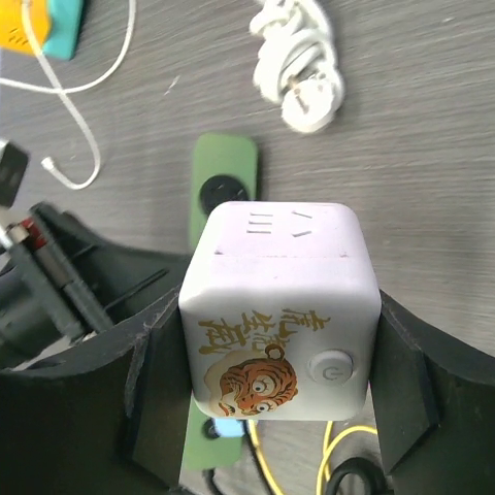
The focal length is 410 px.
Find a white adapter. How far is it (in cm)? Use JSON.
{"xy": [282, 301], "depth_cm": 10.7}
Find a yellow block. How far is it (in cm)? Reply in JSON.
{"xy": [2, 28], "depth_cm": 43.8}
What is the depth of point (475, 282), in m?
0.230
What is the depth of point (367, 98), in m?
0.271
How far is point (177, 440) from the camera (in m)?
0.116
